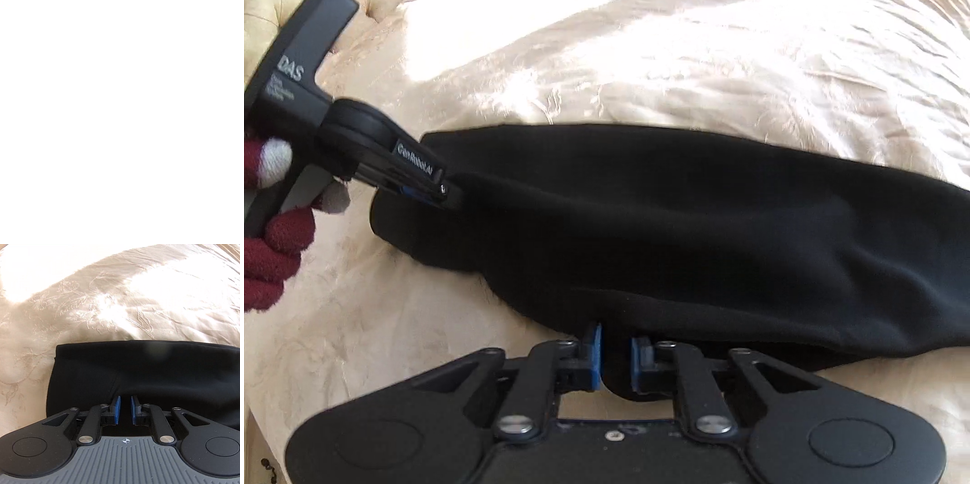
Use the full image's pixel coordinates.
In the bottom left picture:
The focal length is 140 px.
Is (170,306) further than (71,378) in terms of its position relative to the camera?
Yes

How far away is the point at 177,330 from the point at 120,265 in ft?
0.790

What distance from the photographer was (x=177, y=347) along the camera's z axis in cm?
18.4

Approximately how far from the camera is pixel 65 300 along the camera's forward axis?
0.255 m

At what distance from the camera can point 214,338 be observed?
225 millimetres

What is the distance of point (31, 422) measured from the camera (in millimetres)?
184

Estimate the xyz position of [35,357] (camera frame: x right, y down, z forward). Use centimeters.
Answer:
(-15.2, -1.2, 21.4)

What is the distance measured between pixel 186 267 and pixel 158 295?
211 millimetres

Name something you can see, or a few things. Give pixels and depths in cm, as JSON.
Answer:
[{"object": "black pants", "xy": [163, 376], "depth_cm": 17.8}, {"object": "cream embroidered bedspread", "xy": [108, 304], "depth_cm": 24.8}]

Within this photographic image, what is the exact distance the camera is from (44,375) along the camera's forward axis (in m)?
0.207

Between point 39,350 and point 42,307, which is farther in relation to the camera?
point 42,307

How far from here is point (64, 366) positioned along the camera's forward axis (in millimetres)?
182

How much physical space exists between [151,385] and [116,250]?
1.421 ft

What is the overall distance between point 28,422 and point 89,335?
0.617 feet

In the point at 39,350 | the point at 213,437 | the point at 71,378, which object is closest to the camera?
the point at 213,437

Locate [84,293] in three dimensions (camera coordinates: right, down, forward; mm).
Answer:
(-77, -151, 261)

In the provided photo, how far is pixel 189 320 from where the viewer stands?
238 mm

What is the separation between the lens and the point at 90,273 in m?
0.286
